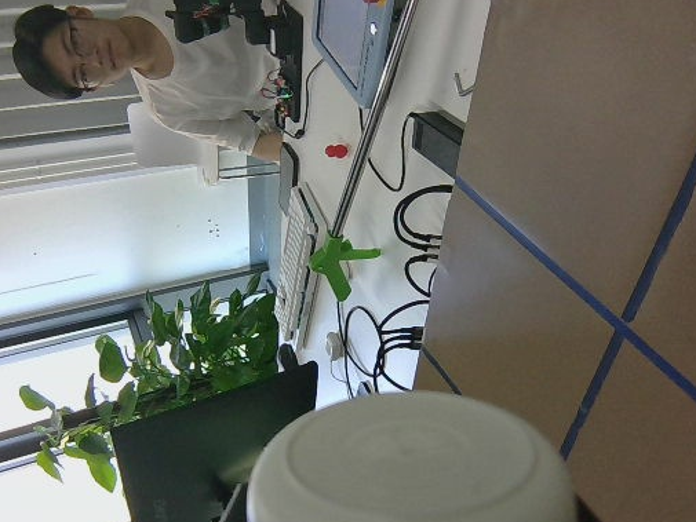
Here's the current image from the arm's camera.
Operator: Distance of pixel (374, 227) from the lens?
Robot: 1017 millimeters
Operator: depth of pixel (638, 108)
Robot: 439 millimeters
Operator: what is distance of pixel (456, 258) to the camera
Robot: 683 millimeters
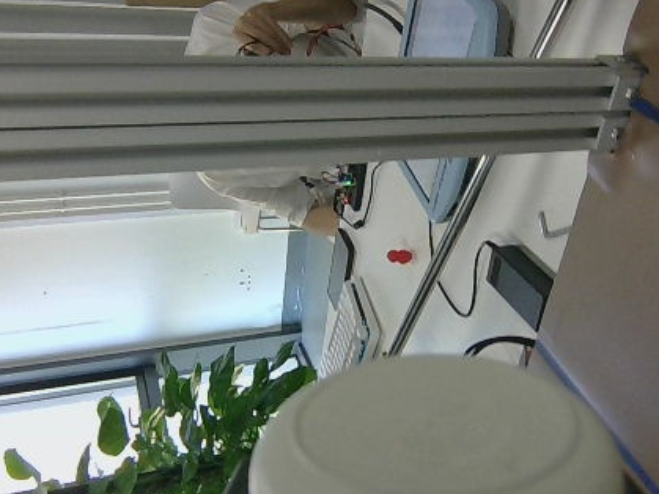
Operator: Distance of pixel (491, 301) from the lens?
Robot: 865 millimeters
Operator: depth of pixel (92, 92)
Robot: 391 millimeters
Operator: what is distance of pixel (224, 3) to the camera
Robot: 1554 millimeters
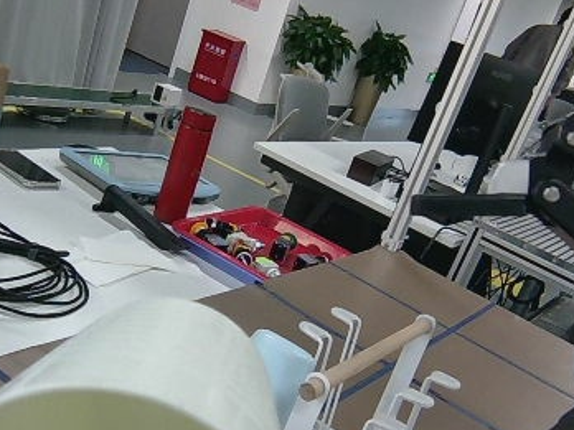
Operator: Distance of pixel (477, 401) from the lens?
Robot: 1018 millimeters
Operator: depth of pixel (294, 200)
Robot: 2345 millimeters
Operator: what is distance of pixel (442, 287) to the camera
Robot: 1406 millimeters
